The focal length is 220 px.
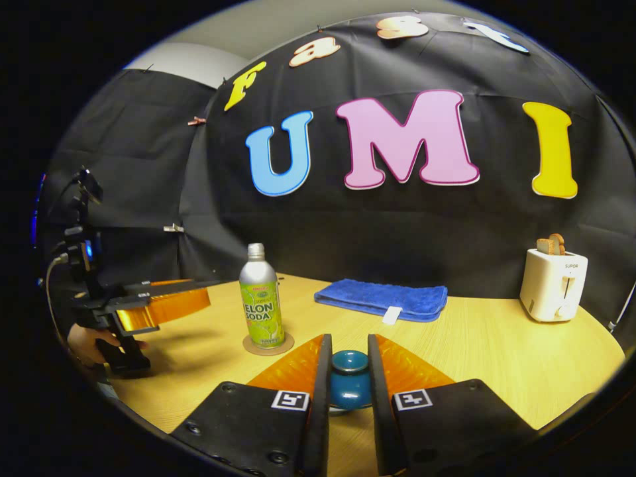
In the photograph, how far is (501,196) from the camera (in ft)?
1.125

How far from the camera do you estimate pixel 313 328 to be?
402 millimetres

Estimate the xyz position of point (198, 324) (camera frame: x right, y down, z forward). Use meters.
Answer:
(-0.282, 0.215, 0.395)

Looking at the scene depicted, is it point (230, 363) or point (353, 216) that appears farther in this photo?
point (353, 216)

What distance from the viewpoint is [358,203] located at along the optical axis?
58.6 centimetres

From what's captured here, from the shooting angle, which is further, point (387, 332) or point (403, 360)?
point (387, 332)

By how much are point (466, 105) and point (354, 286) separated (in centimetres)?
65.1

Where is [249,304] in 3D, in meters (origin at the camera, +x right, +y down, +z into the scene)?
(-0.108, 0.113, 0.303)

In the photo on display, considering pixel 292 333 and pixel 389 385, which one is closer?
pixel 389 385

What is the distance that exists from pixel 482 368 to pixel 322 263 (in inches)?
23.34

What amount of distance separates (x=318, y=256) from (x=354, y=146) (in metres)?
0.417

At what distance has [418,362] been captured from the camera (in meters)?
0.087

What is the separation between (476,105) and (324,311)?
70.0 cm

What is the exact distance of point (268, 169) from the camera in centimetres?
76.4

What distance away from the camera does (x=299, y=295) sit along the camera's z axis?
609 mm

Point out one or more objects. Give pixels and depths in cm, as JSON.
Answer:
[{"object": "teacup lid", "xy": [350, 377], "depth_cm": 9.3}]

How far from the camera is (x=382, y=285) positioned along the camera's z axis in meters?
0.589

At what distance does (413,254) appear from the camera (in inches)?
20.73
